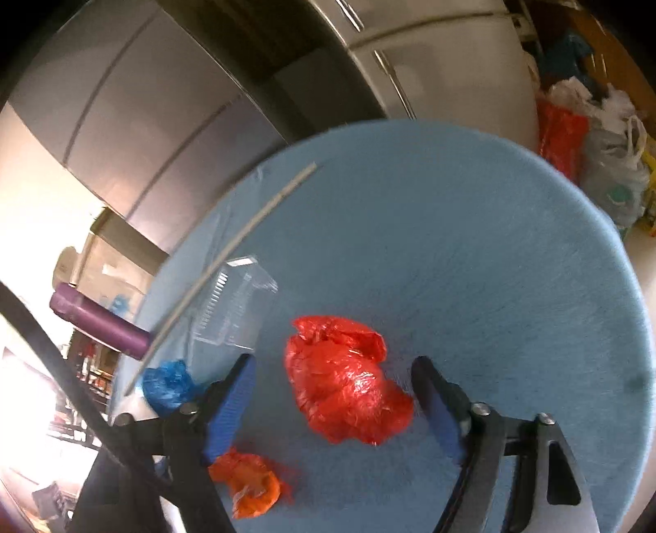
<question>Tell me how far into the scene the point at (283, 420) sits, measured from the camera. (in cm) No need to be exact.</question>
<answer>around 18 cm</answer>
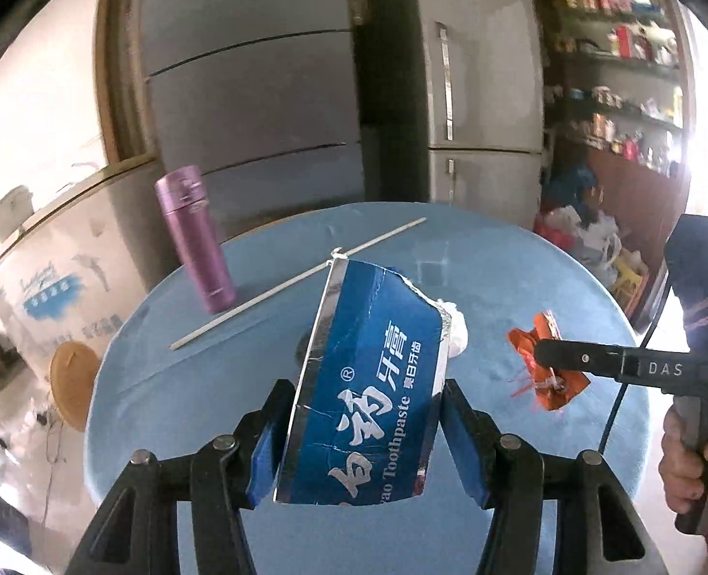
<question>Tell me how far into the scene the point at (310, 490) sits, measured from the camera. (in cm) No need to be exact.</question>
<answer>around 8 cm</answer>
